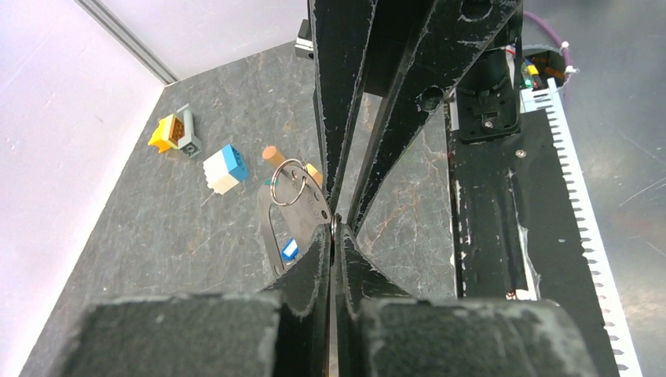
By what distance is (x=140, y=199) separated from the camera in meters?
0.67

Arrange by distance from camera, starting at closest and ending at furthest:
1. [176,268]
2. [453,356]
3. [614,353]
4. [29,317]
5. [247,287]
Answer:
[453,356] < [614,353] < [247,287] < [176,268] < [29,317]

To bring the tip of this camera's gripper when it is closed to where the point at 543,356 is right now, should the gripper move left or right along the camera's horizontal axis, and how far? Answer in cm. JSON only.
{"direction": "right", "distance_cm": 2.0}

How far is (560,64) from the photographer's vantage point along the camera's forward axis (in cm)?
43.2

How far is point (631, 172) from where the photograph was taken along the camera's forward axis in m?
0.34

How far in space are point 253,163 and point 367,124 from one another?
0.21 meters

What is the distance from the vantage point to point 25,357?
574 millimetres

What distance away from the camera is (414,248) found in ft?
1.28

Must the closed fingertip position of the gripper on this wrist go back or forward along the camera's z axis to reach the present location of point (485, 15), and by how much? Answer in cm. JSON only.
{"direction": "back", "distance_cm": 5.6}

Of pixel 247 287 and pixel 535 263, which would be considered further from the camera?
pixel 247 287

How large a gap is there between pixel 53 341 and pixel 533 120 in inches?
31.59

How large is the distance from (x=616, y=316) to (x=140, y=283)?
61.8 centimetres

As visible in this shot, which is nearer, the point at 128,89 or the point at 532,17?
the point at 532,17

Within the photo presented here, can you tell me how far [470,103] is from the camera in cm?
44.8

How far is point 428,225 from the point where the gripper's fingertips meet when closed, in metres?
0.27

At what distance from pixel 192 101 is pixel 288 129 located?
333mm

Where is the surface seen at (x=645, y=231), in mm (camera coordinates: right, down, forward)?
(280, 38, 307)

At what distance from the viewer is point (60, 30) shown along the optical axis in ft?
2.30

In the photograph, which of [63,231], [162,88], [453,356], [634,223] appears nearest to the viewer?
[453,356]

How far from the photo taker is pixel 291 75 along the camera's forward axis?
673 mm

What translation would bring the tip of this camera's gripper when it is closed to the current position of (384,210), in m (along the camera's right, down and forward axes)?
(0.060, 0.008, 0.282)

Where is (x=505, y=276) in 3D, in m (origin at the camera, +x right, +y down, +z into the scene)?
(0.166, 0.086, 0.336)

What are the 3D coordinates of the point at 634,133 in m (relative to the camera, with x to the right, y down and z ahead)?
(0.311, -0.059, 0.353)

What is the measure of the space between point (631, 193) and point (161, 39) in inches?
37.29

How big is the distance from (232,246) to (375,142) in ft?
1.39

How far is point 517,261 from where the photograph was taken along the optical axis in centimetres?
33.8

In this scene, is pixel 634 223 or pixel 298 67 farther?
pixel 298 67
